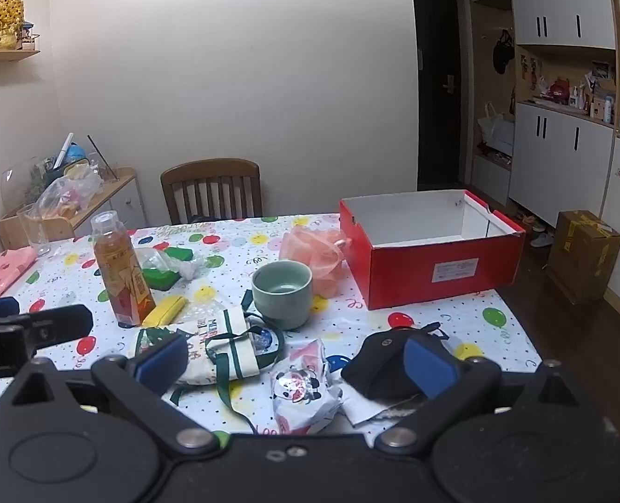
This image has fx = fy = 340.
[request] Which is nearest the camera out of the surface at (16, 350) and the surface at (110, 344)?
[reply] The surface at (16, 350).
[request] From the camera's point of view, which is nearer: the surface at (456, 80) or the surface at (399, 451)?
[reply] The surface at (399, 451).
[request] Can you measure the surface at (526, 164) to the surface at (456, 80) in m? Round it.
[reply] Approximately 1.17 meters.
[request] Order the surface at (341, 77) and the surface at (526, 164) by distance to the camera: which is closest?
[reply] The surface at (341, 77).
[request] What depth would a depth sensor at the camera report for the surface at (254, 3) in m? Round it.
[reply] Approximately 1.14 meters.
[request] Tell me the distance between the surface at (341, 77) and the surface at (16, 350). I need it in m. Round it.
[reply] Approximately 1.47 meters.
